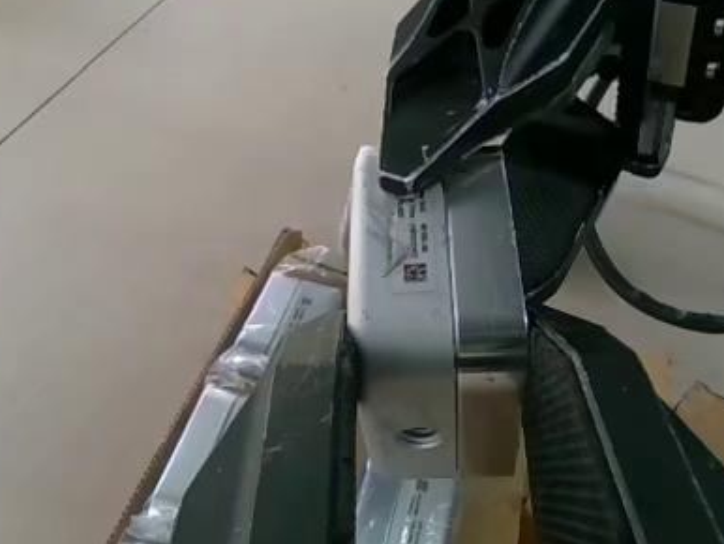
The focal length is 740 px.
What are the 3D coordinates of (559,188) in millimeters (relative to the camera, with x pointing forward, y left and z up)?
(163, -44, 18)

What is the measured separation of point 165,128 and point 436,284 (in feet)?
0.90

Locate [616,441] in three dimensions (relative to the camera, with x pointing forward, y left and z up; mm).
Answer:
(67, -23, -16)

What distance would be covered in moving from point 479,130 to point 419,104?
11 mm

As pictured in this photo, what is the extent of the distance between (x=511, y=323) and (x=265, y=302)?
5.06 inches

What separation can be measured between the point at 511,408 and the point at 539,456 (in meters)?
0.01

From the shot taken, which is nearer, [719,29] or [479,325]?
[479,325]

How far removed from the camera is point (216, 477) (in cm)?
6.8

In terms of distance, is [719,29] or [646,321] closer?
[719,29]

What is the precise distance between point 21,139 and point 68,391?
0.446 ft

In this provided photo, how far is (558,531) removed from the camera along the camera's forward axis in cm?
7.6

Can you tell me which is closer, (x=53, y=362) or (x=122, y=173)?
(x=53, y=362)

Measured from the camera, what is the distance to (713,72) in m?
0.14

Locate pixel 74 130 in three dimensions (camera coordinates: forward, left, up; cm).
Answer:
(32.8, 12.7, 6.3)

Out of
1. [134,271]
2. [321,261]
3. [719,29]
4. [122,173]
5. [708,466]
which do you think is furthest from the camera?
[122,173]

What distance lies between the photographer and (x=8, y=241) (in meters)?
0.27

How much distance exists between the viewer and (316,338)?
90 mm

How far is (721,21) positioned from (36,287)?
0.23 metres

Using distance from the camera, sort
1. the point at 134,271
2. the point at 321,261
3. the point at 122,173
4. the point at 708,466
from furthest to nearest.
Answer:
1. the point at 122,173
2. the point at 134,271
3. the point at 321,261
4. the point at 708,466

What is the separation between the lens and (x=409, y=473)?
0.359 ft

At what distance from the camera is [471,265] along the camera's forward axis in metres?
0.10

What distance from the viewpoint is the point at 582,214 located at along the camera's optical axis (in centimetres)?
16.4

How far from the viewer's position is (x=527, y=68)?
0.330 ft
